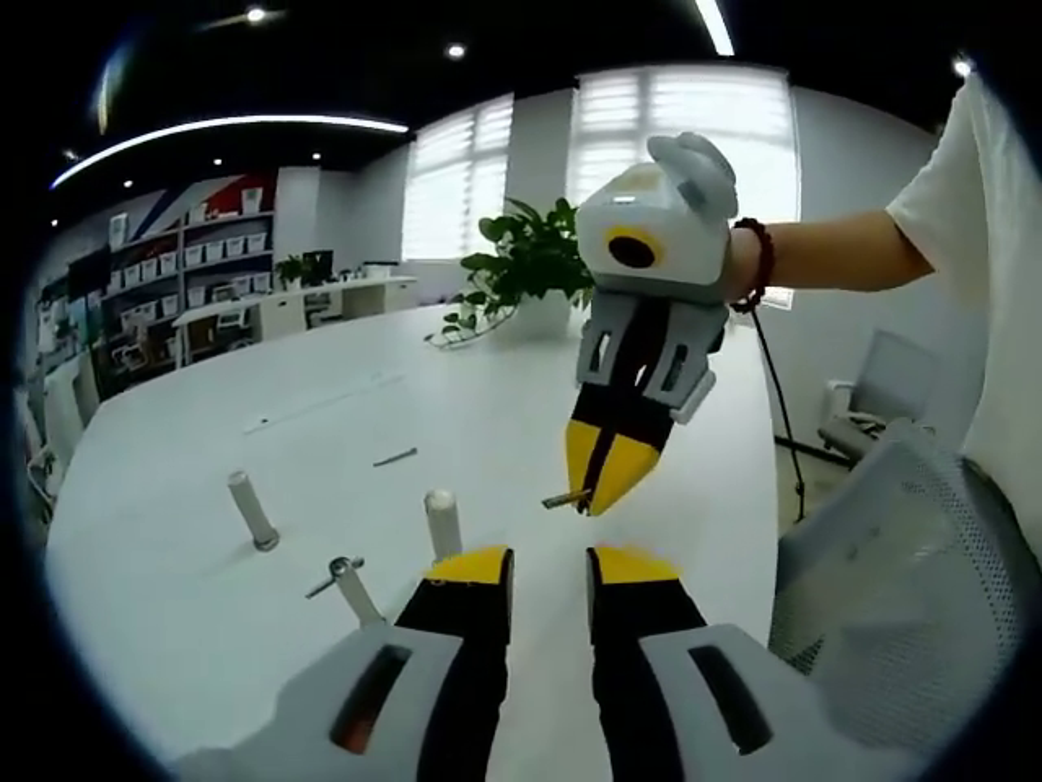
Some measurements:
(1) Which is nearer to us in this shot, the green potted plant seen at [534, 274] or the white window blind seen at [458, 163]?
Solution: The green potted plant
